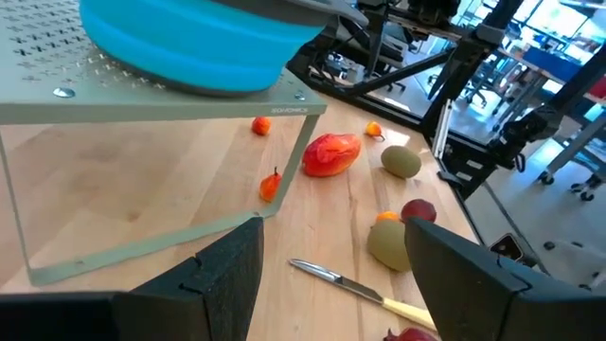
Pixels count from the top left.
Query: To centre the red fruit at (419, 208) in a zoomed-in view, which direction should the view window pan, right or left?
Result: Right
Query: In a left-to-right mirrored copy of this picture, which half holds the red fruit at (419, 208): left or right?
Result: Left
